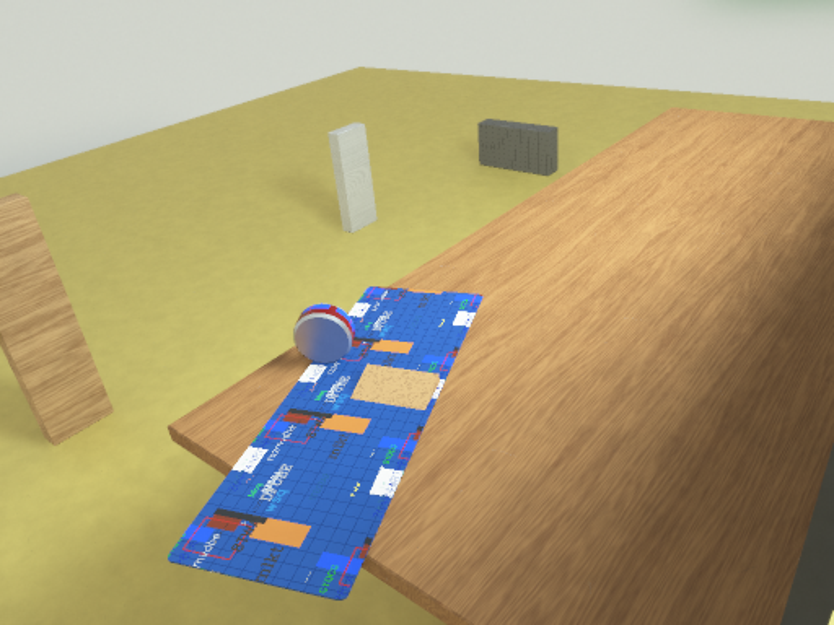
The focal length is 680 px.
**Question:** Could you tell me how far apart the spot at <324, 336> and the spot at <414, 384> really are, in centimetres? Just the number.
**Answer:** 15.0

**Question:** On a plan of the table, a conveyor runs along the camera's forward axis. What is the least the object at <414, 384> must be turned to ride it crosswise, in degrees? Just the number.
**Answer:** 20

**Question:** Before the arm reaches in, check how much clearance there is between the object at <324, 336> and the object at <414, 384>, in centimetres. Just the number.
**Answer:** 3.7

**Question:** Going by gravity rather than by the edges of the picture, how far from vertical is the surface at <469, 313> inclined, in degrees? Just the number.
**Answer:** 86

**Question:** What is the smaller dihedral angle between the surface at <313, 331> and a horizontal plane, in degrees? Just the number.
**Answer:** 90

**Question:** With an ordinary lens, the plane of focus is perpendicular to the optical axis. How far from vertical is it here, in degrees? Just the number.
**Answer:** 31

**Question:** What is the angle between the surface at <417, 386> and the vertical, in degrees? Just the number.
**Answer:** 77

